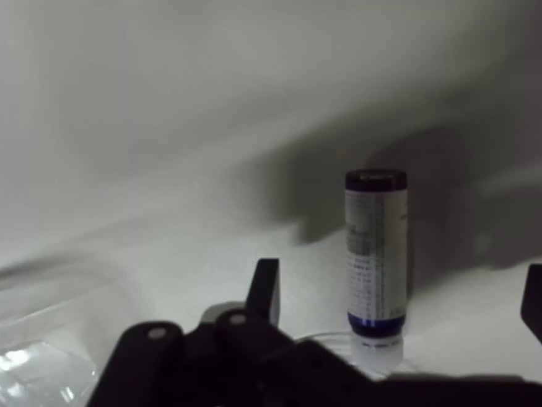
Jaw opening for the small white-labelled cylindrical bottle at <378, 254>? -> ~2.5 centimeters
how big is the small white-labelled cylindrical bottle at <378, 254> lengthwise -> ~7.4 centimeters
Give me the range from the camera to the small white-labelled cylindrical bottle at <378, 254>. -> ~17.8 centimeters
